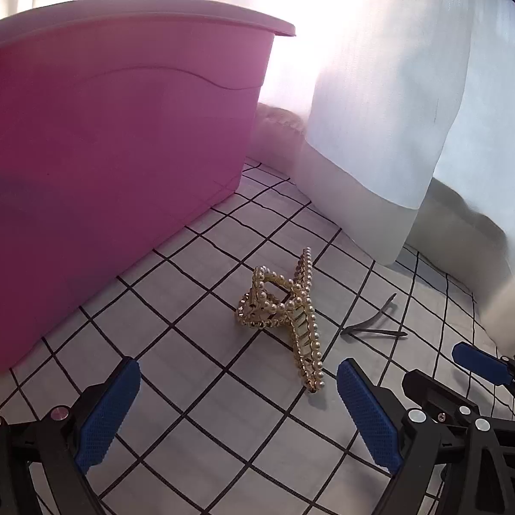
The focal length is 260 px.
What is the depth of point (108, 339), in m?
0.160
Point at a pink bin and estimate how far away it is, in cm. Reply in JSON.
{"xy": [63, 138], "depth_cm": 8.3}
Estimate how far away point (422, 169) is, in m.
0.160
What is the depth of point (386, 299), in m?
0.206
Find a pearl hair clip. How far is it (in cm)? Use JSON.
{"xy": [261, 309], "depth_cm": 15.3}
